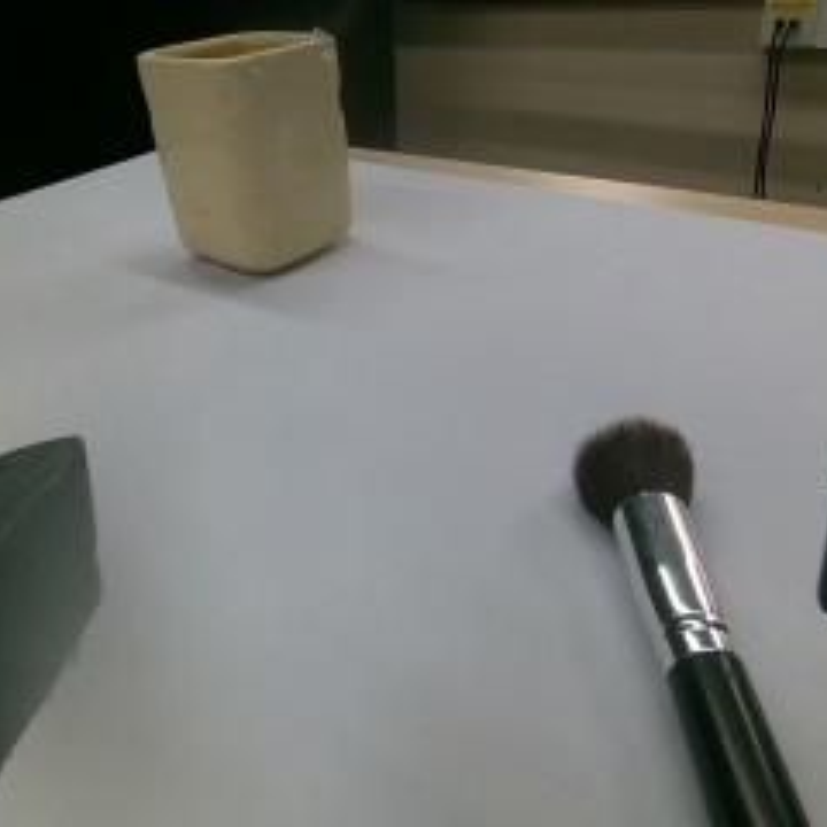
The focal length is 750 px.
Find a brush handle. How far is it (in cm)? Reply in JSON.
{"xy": [746, 783], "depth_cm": 13.9}
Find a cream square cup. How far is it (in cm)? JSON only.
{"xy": [239, 87], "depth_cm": 34.7}
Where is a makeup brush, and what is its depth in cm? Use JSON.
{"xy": [635, 463], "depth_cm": 20.9}
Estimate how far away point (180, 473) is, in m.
0.260
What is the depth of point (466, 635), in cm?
19.1
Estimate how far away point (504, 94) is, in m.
1.569
